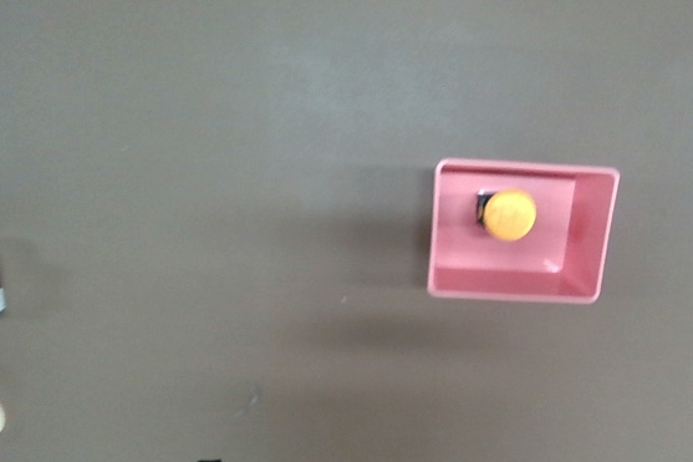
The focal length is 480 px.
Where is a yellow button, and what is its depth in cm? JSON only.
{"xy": [510, 211], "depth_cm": 36.4}
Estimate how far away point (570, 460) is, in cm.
52.9
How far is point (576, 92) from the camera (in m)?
0.422
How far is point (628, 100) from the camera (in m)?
0.425
